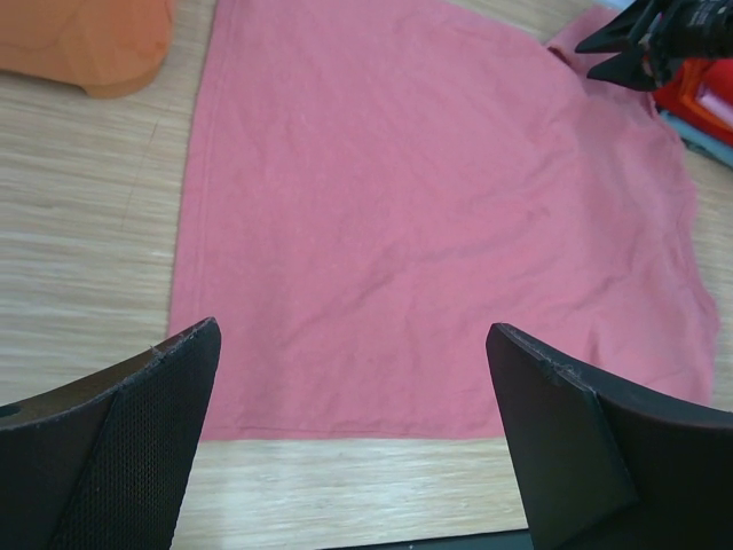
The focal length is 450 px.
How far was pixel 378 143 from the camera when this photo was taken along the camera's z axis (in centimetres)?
45.0

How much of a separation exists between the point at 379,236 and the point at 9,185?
291mm

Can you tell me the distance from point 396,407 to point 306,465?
89 mm

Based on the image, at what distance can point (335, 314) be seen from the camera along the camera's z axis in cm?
38.7

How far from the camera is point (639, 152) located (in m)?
0.604

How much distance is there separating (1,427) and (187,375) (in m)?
0.058

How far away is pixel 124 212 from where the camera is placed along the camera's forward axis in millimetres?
347

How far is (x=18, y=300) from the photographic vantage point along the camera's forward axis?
307 millimetres

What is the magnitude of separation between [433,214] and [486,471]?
24.5 cm

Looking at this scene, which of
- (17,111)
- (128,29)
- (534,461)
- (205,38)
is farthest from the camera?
(205,38)

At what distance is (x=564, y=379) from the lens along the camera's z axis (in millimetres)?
96

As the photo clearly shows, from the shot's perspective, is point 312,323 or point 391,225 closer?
point 312,323

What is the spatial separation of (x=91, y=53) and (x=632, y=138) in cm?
62.9

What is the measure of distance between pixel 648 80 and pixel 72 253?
64.2 cm

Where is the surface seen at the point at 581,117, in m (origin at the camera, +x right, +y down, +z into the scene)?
(0.276, -0.207, 0.577)

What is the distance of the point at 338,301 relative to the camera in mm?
391

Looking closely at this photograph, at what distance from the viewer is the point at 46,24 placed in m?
0.276

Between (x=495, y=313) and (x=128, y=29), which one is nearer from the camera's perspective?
(x=128, y=29)

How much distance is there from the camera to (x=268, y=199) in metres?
0.392

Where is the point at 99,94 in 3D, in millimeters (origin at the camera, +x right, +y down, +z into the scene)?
(-216, -147, 357)

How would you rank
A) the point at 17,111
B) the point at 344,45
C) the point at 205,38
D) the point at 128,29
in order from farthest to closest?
the point at 344,45 > the point at 205,38 > the point at 17,111 > the point at 128,29

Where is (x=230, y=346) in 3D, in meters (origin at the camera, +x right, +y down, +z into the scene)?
(-0.107, 0.054, 0.350)
